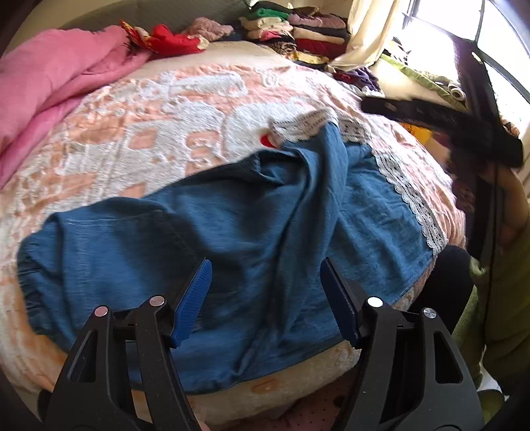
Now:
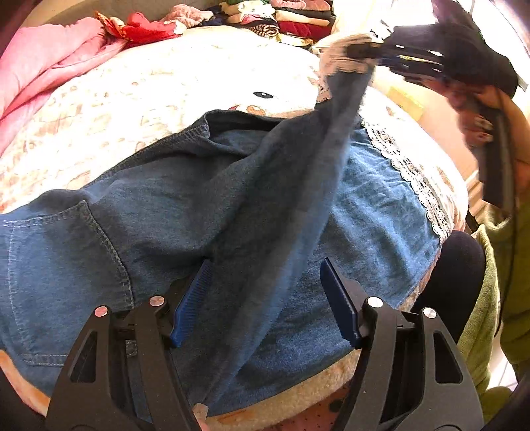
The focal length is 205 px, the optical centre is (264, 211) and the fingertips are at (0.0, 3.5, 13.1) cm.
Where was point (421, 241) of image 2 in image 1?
[416, 253]
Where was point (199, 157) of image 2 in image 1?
[247, 182]
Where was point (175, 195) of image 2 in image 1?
[232, 210]
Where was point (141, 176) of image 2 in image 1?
[204, 194]
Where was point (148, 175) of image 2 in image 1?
[210, 194]
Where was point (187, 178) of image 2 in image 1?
[241, 197]
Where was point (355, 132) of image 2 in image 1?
[365, 161]
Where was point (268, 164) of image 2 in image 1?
[303, 194]
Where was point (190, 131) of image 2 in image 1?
[245, 164]
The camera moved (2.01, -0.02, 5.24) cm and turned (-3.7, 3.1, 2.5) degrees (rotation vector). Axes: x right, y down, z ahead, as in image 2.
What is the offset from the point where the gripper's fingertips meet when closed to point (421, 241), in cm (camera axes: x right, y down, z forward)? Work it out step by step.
In image 1: (416, 253)
Lens distortion: too large to triangulate
Depth ≈ 16.6 cm
Right of the camera ≈ 16.5 cm
Down from the camera ≈ 3.1 cm
From the fingertips = (right, down, depth) - fingertips = (16.5, 3.1, 16.6) - (0.0, 3.5, 13.1) = (16.5, -0.4, 3.5) cm
Between the fingers? no
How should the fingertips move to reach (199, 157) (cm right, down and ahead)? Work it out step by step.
In image 1: (247, 182)
Lens distortion: too large to triangulate
Depth ≈ 13.4 cm
Right of the camera ≈ -4.5 cm
Down from the camera ≈ -3.8 cm
From the fingertips = (right, down, depth) - fingertips = (-4.5, -3.8, 13.4) - (0.0, 3.5, 13.1) = (-4.5, -7.3, 0.3) cm
Between the fingers? no
